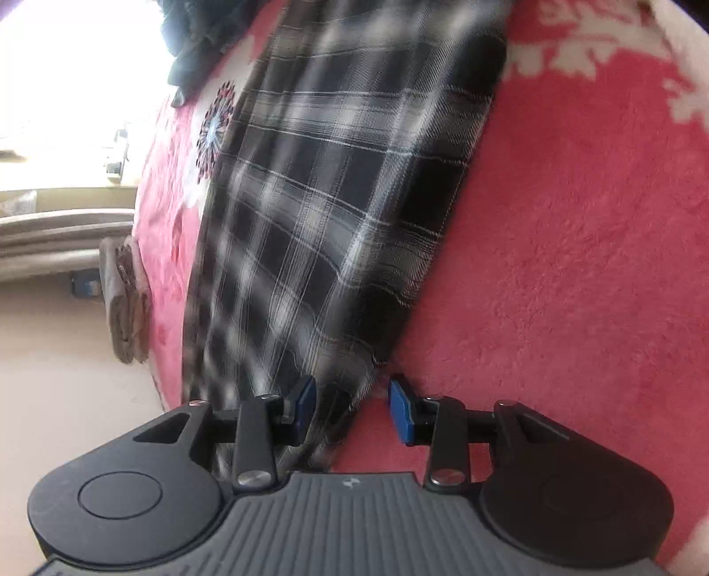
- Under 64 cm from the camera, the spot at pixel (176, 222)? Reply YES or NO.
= YES
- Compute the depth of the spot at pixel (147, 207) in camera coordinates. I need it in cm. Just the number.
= 60.9
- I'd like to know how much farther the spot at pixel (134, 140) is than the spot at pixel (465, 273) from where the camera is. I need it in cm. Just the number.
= 145.0
